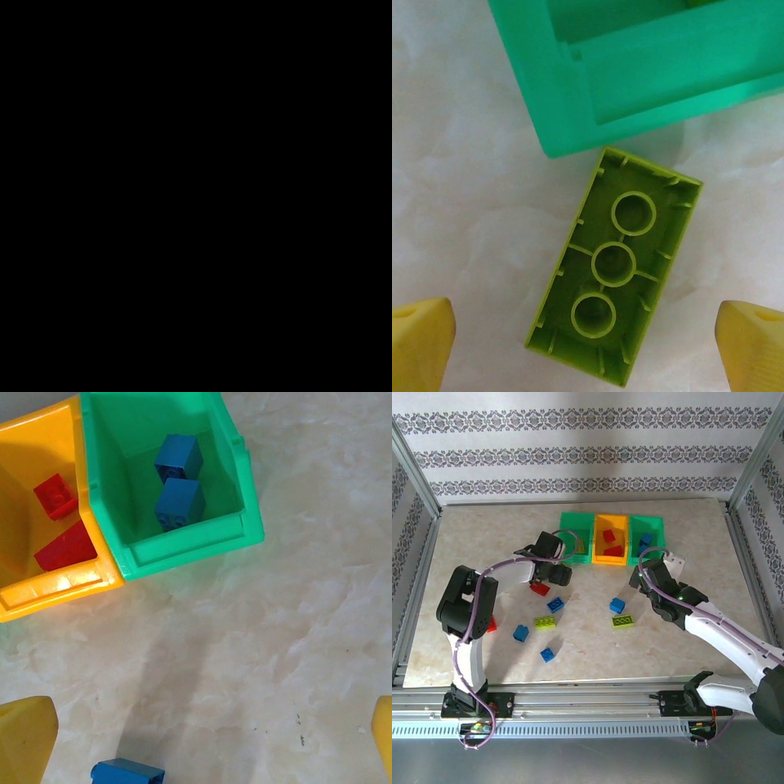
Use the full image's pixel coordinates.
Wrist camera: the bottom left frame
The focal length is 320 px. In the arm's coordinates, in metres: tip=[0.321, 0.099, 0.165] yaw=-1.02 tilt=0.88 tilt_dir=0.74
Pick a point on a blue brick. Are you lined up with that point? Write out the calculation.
Blue brick: at (128, 773)
Spot straight below the gripper: (261, 723)
Offset right in the picture ≈ -0.087 m
Offset up in the picture ≈ -0.030 m
Picture right, in the arm's axes = (cos(yaw), sin(yaw)) = (cos(-1.02), sin(-1.02)) = (0.523, -0.852)
Picture up, in the arm's axes = (-sin(yaw), cos(yaw)) = (0.852, 0.523)
Move = offset right × picture right + offset up × picture up = -0.087 × (0.523, -0.852) + (-0.030) × (0.852, 0.523) = (-0.071, 0.058) m
Target = tip + move = (0.321, 0.099) + (-0.071, 0.058) = (0.250, 0.157) m
Length of the move = √((-0.071)² + 0.058²) = 0.092 m
Lined up (within 0.02 m)? 0.092 ≥ 0.02, so no
